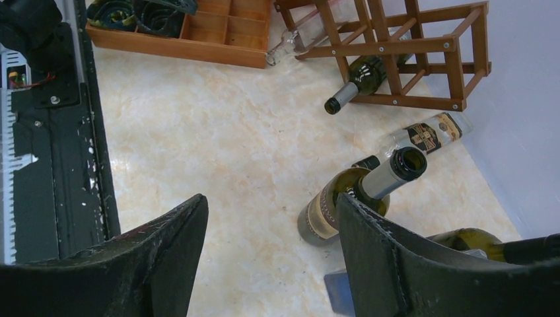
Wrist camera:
Prompt: Determine whether the brown wooden wine rack at (387, 46) lies to the right or left of the gripper in image coordinates.
Response: right

Prompt: Does the claw lie to the left of the bottle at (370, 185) here?
Response: yes

Prompt: Would a leftward move of the gripper carry it toward the black cap at (409, 163)?
Response: no

Prompt: Where is the black cap at (409, 163) vertically in the frame compared to the brown wooden wine rack at (387, 46), up or down?
Response: down

